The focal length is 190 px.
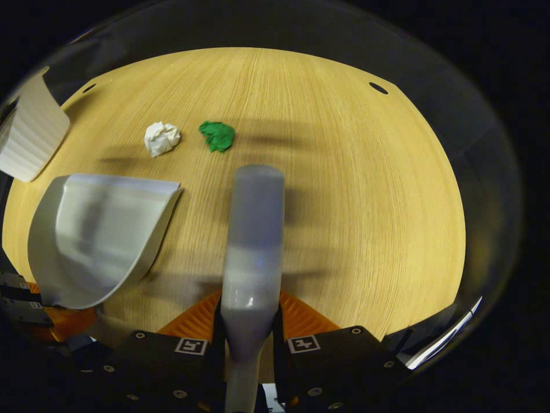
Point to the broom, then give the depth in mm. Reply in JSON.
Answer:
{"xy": [254, 230], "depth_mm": 108}

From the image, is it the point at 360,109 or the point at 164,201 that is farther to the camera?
the point at 360,109

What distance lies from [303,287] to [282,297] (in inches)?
1.47

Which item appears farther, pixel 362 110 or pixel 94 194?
pixel 362 110

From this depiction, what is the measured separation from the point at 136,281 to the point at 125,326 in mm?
76

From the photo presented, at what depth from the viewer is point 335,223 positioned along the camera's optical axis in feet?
0.572

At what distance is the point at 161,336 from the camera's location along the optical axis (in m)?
0.056

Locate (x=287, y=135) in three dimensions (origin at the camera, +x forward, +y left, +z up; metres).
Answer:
(0.198, -0.017, 0.092)

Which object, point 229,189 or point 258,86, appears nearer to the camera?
point 229,189

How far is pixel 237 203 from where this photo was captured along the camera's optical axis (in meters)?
0.114

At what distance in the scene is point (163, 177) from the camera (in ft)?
0.520

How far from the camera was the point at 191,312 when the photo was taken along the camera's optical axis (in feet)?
0.296

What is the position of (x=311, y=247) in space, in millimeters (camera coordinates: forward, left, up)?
(163, -34, -42)

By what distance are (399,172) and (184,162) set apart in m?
0.273

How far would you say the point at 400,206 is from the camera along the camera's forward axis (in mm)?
198

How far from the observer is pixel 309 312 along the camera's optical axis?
0.328 ft

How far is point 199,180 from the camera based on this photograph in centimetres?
16.4

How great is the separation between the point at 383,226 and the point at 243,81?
0.295 m
